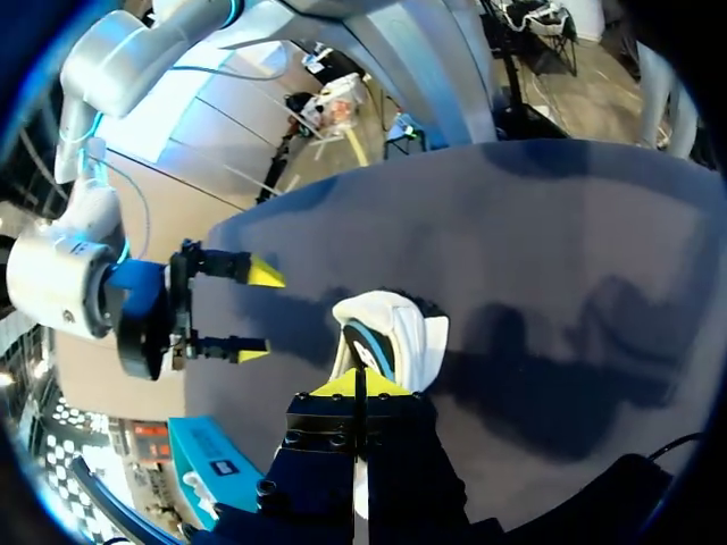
**Which has the lower depth value, the point at (474,122) or the point at (192,189)?**
point at (474,122)

**Which one is more distant from the lens: the point at (337,164) or the point at (503,455)?**
point at (337,164)

**Where along the depth axis is the point at (432,270), counting from the camera, in inches?**
11.1

**How much is the distance from the point at (281,262) to the point at (337,164), in inches?**
59.0

**Work out how much farther the point at (270,220) lies from the camera than the point at (281,262) does. Give it in inches.**
2.7

**How much distance lies between the point at (192,189) and the point at (270,220), point to point, in inches?**
66.7

